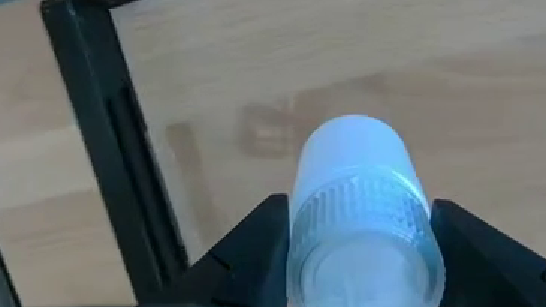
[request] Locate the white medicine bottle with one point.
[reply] [356, 225]
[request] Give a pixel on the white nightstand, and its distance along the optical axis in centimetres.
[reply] White nightstand not found.
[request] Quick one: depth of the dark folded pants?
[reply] Not in frame.
